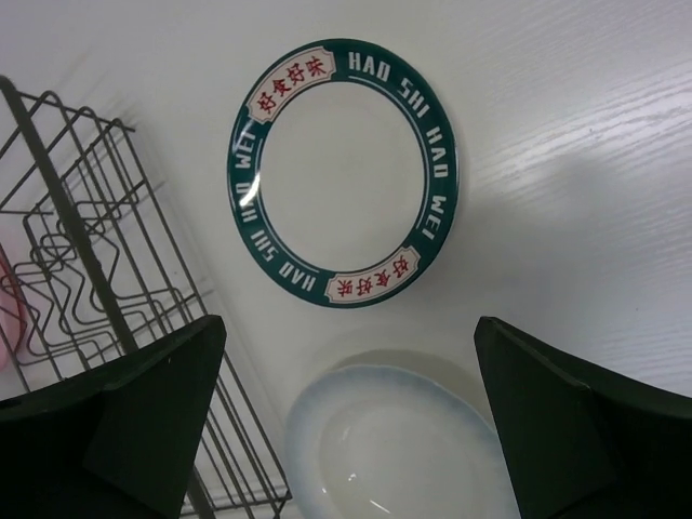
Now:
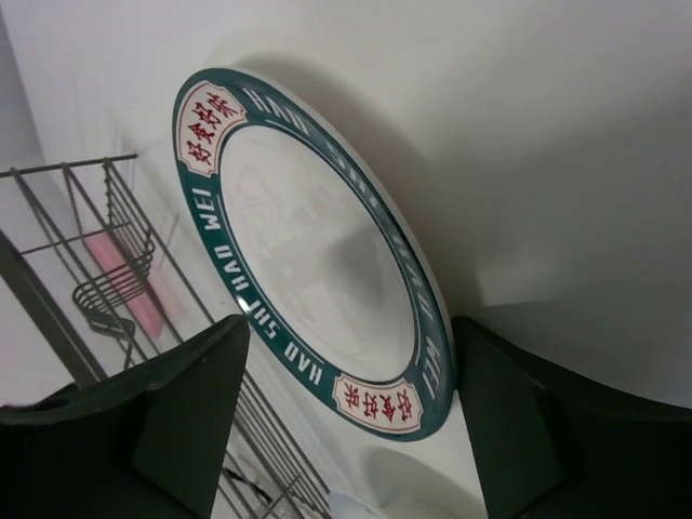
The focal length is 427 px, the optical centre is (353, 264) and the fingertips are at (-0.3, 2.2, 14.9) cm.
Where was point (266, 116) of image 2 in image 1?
[352, 73]
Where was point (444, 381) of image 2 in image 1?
[446, 215]
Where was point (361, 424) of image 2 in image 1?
[353, 303]
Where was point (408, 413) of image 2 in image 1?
[404, 270]
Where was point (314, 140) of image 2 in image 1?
[388, 84]
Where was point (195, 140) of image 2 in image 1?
[270, 92]
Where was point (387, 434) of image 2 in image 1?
[379, 297]
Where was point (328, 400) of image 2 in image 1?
[319, 299]
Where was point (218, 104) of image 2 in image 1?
[314, 65]
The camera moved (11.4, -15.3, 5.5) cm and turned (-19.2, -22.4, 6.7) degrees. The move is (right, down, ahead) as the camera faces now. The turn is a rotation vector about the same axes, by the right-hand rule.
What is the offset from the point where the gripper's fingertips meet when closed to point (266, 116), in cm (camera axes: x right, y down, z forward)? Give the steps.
Same point in image 1: (352, 73)
Lens distortion: small
With the camera's turn undone = (352, 73) rotated by (19.2, 22.4, -6.7) degrees = (511, -177)
Parallax in y = -177 − 116 = -293 px
Pixels from centre = -177 − 264 = -441 px
Depth = (focal length × move down − pixels from centre × move ahead) / parallax = (427 × (-15.3) − (-441) × 5.5) / (-293) = (-6533.1 − (-2425.5)) / (-293) = -4107.6 / (-293) = 14.0 cm
Right of the camera = (x − centre x) × depth / focal length = (266 − 353) × 14.0 / 427 = -2.9 cm
Down from the camera = (y − centre y) × depth / focal length = (116 − 264) × 14.0 / 427 = -4.9 cm
From the fingertips = (right, down, depth) − fingertips = (-2.9, -4.9, 14.0) − (-0.3, 2.2, 14.9) = (-2.6, -7.1, -0.9) cm
Between the fingers? no
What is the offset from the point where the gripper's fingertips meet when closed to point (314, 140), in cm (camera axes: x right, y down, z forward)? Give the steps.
Same point in image 1: (388, 84)
Lens distortion: small
With the camera's turn undone = (388, 84) rotated by (19.2, 22.4, -6.7) degrees = (566, -180)
Parallax in y = -180 − 140 = -320 px
Pixels from centre = -180 − 264 = -444 px
Depth = (focal length × move down − pixels from centre × move ahead) / parallax = (427 × (-15.3) − (-444) × 5.5) / (-320) = (-6533.1 − (-2442)) / (-320) = -4091.1 / (-320) = 12.8 cm
Right of the camera = (x − centre x) × depth / focal length = (314 − 353) × 12.8 / 427 = -1.2 cm
Down from the camera = (y − centre y) × depth / focal length = (140 − 264) × 12.8 / 427 = -3.7 cm
From the fingertips = (right, down, depth) − fingertips = (-1.2, -3.7, 12.8) − (-0.3, 2.2, 14.9) = (-0.9, -5.9, -2.1) cm
Between the fingers? no
